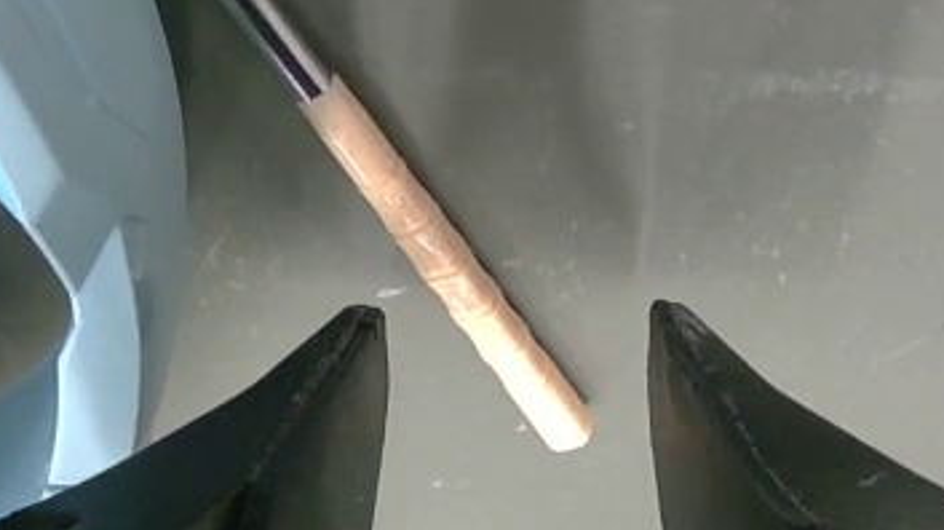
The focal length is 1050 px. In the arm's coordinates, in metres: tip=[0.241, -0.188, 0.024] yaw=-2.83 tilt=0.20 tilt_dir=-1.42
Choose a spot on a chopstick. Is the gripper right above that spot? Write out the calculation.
Chopstick: at (442, 255)
Where the gripper would land: (510, 271)
Error right in the image ≈ -0.010 m
Error up in the image ≈ 0.006 m
Image right, in the arm's axes = (cos(yaw), sin(yaw)) = (cos(-2.83), sin(-2.83)) = (-0.952, -0.307)
Image up, in the arm's axes = (-sin(yaw), cos(yaw)) = (0.307, -0.952)
Move = error right · image right + error up · image up = -0.010 · (-0.952, -0.307) + 0.006 · (0.307, -0.952) = (0.011, -0.003) m
Target = tip + move = (0.241, -0.188) + (0.011, -0.003) = (0.252, -0.191) m
Length of the move = √(0.011² + (-0.003)²) = 0.011 m
Lined up (within 0.02 m)? 0.011 < 0.02, so yes
